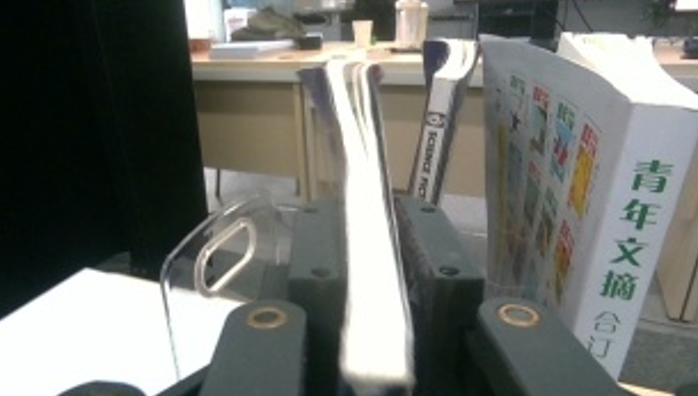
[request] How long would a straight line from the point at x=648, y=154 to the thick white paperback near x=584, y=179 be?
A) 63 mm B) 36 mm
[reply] B) 36 mm
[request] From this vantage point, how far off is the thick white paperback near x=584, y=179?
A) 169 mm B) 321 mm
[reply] A) 169 mm
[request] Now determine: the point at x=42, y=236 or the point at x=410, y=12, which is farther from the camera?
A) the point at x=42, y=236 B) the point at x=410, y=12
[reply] B) the point at x=410, y=12
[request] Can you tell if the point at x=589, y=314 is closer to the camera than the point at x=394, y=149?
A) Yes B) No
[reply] A) Yes
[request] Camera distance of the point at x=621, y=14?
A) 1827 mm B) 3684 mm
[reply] A) 1827 mm
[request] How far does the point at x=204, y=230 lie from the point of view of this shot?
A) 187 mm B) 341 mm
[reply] B) 341 mm
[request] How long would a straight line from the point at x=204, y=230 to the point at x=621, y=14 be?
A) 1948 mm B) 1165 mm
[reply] A) 1948 mm
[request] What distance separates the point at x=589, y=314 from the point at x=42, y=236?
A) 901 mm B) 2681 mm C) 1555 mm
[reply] C) 1555 mm
